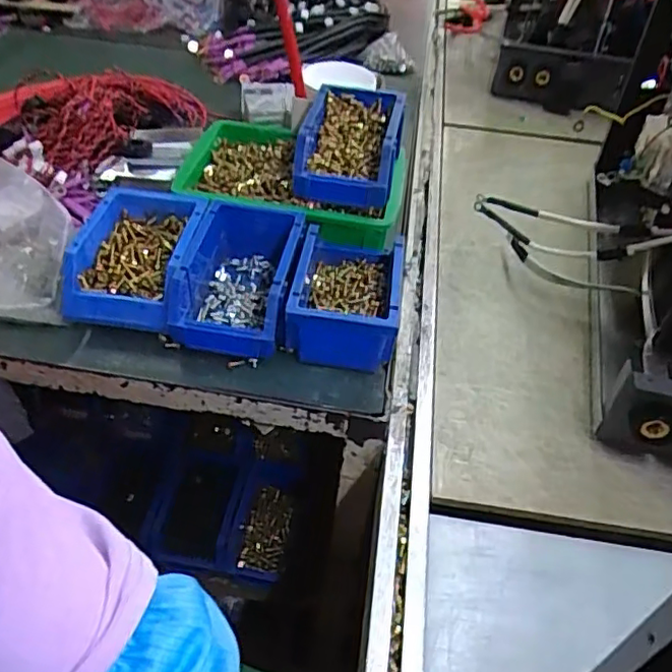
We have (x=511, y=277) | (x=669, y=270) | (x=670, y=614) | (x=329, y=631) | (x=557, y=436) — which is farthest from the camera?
(x=329, y=631)

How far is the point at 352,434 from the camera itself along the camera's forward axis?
56.2 cm

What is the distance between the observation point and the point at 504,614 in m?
0.453

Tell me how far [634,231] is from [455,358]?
259 millimetres

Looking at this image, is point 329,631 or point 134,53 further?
point 134,53

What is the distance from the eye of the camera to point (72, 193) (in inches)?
27.70

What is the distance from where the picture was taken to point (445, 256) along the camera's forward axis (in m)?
0.797

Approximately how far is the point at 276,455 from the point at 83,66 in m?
0.785

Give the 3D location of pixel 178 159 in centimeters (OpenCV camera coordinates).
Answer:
(-19.0, -21.3, 73.6)

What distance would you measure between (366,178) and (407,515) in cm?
34.8

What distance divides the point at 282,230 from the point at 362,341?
0.169 metres

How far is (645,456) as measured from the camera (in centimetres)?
55.5

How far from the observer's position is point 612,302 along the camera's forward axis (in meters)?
0.690

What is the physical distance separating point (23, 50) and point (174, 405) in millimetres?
907

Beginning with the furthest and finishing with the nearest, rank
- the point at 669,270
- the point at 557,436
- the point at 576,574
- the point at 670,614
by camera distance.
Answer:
the point at 669,270 → the point at 557,436 → the point at 576,574 → the point at 670,614

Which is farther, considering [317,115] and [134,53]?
[134,53]

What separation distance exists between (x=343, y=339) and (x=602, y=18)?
37.99 inches

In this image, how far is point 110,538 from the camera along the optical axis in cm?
29.6

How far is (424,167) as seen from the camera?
926 mm

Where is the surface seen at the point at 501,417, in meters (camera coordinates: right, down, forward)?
(0.159, 0.078, 0.582)

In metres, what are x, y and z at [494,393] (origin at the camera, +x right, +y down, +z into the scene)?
(0.158, 0.058, 0.603)

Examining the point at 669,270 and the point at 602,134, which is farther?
the point at 602,134

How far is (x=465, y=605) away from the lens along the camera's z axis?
45.5 cm
